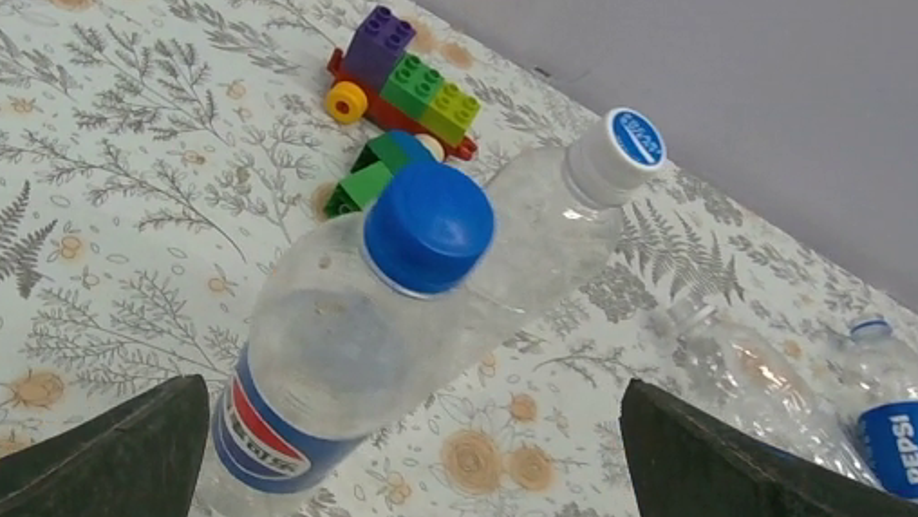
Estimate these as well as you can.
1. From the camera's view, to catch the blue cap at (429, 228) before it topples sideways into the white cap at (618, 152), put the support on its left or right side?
right
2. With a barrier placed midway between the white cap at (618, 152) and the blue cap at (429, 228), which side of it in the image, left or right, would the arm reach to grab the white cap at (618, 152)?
right
